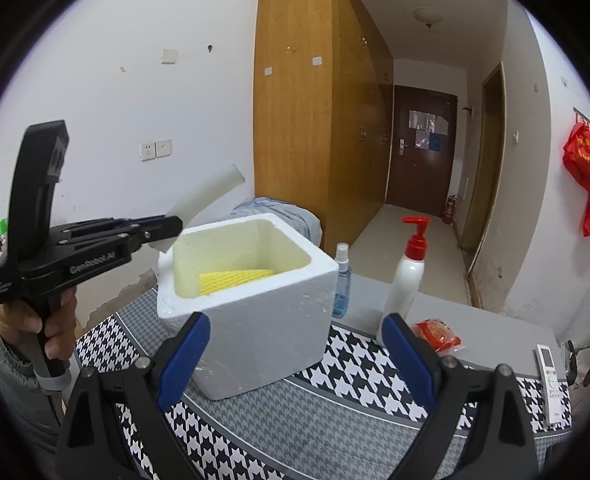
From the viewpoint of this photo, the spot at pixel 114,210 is 0.79m away.
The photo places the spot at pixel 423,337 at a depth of 0.30m.
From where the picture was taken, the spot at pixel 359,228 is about 2.35m away.
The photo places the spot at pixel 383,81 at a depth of 2.05m.
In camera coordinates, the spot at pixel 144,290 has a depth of 1.04m.
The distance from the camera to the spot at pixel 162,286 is 0.18m.
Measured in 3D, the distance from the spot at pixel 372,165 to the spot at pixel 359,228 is 0.72m.
